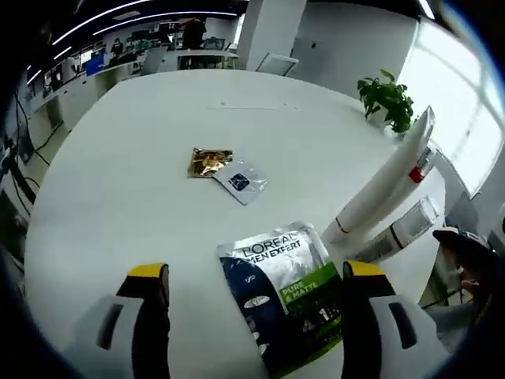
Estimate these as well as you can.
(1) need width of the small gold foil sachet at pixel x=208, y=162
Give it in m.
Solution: 0.055 meters
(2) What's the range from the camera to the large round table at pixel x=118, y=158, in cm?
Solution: 20.9 centimeters
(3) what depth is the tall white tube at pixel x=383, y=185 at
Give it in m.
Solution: 0.115 meters
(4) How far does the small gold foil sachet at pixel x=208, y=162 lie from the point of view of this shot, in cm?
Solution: 23.9 centimeters
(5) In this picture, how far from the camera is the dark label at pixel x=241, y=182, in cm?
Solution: 22.7 centimeters
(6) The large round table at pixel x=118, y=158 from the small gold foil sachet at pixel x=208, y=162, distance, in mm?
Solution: 168 millimeters
